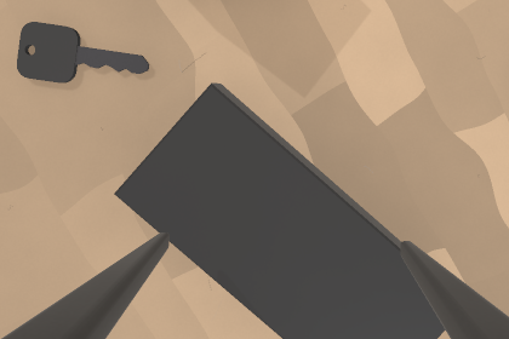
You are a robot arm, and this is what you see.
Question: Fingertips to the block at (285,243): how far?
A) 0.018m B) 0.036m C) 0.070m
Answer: A)

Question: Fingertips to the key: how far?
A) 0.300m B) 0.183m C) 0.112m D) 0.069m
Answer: C)

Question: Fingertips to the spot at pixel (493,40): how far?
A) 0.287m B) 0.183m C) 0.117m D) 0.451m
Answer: C)

